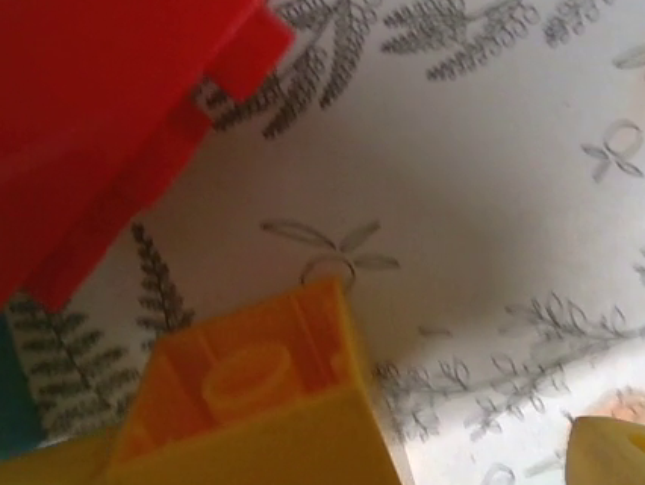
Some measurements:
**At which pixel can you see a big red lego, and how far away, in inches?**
[46, 93], 2 inches

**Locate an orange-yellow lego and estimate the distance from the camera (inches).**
[261, 449], 3 inches

